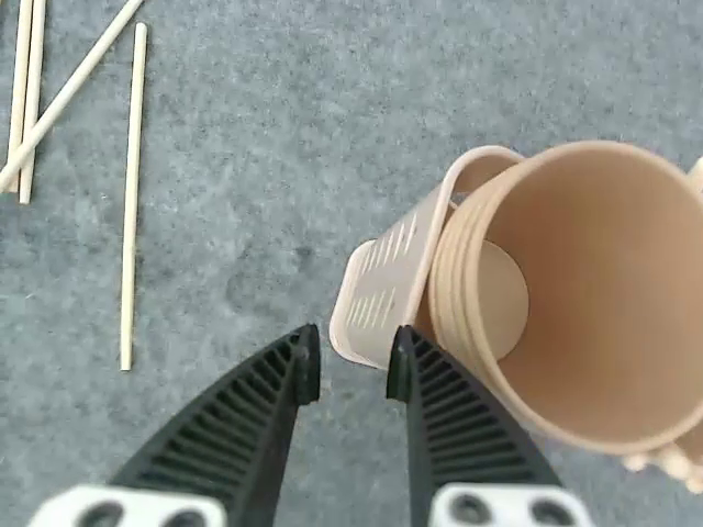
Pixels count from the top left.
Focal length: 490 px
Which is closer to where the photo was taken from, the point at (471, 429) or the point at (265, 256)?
point at (471, 429)
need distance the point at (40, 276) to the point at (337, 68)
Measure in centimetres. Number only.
20.6
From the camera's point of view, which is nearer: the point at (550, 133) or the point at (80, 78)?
point at (80, 78)
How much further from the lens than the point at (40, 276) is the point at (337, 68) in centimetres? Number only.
5.0
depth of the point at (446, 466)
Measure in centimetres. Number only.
8.6
